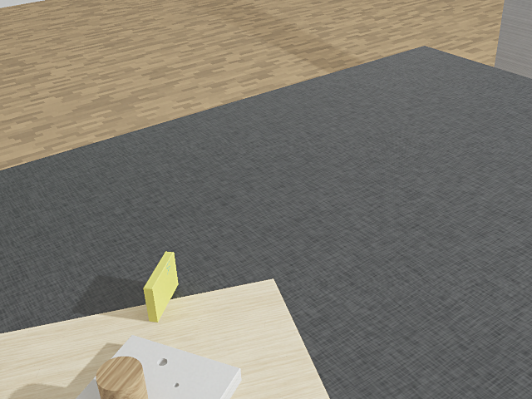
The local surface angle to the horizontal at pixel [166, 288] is 90°.
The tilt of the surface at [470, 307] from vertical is 90°.
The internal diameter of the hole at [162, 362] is 0.4 inches.
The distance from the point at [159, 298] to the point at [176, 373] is 3.8 inches.
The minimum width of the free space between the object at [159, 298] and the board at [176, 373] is 1.3 inches.
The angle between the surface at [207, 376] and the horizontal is 0°.
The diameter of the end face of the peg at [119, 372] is 1.4 inches.
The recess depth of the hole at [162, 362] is 0.2 inches.
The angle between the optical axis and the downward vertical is 59°.
